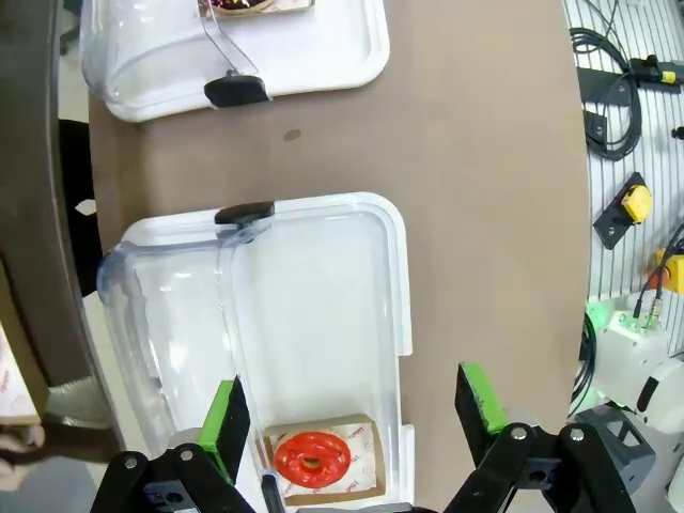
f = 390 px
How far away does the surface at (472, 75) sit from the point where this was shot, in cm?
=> 38.0 cm
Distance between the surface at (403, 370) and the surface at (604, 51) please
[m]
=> 0.652 m
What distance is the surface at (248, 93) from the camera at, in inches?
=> 13.3 in
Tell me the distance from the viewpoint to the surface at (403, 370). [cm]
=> 44.4 cm
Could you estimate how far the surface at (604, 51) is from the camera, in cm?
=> 50.8 cm
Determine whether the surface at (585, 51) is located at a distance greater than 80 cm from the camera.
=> No
